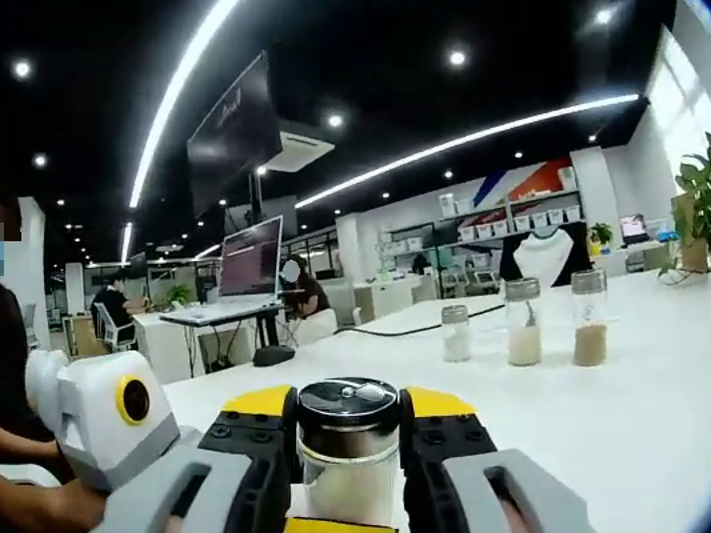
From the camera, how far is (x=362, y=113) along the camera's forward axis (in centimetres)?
317.7

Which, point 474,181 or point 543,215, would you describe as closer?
point 543,215

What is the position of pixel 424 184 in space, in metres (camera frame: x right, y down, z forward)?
(1.461, -1.715, 5.627)

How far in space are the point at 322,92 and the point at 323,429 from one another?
3224 millimetres

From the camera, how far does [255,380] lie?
0.45 m

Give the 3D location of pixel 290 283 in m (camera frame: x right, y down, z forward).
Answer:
(-0.543, 0.139, 2.304)

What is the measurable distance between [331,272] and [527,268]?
200.89 inches

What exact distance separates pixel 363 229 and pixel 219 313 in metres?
5.86

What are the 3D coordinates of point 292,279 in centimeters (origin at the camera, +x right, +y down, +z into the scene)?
(-51.9, 10.6, 230.2)

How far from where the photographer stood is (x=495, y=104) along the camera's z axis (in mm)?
3052

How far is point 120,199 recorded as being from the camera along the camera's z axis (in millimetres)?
3586

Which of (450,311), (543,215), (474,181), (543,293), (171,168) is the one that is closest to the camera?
(450,311)

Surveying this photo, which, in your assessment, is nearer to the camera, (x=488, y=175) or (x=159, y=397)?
(x=159, y=397)

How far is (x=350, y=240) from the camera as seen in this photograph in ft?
19.83

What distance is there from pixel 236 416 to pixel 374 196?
611.6 centimetres

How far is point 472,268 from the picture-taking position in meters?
4.97

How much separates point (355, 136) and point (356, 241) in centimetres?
275.5

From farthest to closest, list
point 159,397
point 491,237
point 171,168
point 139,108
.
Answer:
point 491,237 > point 171,168 > point 139,108 > point 159,397

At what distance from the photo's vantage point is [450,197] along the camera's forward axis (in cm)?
514.3

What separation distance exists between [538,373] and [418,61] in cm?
300.3

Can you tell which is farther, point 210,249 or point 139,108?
point 210,249

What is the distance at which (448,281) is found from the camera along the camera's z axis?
4807 mm

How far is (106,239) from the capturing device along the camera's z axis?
4320 millimetres
